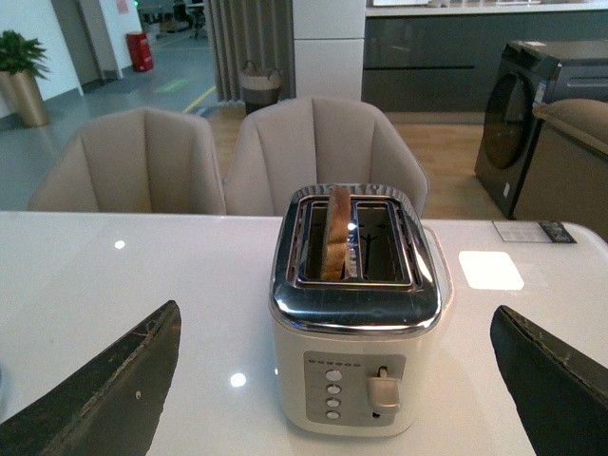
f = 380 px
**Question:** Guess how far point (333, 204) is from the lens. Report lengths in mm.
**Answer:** Roughly 392 mm.

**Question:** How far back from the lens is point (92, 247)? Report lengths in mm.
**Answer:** I'd say 733 mm.

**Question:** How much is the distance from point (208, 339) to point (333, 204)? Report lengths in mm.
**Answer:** They're about 279 mm apart.

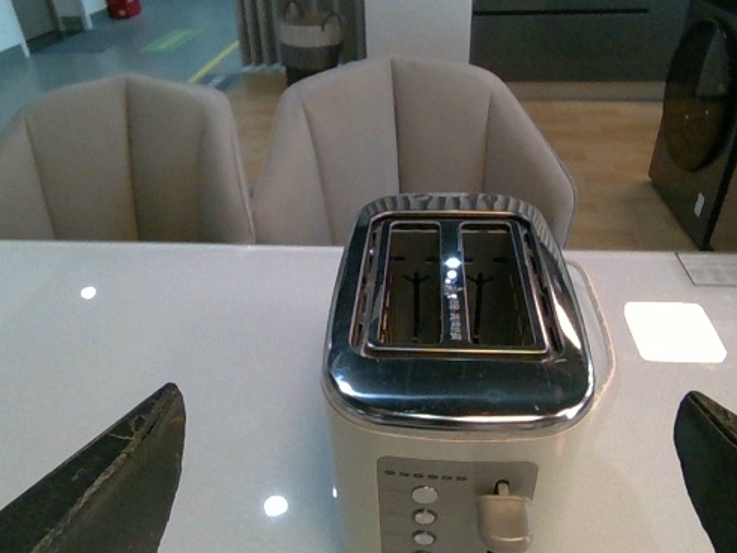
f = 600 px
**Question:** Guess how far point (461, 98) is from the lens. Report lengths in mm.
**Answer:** Roughly 931 mm.

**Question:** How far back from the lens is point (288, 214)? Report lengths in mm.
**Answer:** I'd say 875 mm.

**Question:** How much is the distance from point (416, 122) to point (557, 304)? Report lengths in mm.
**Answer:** They're about 636 mm apart.

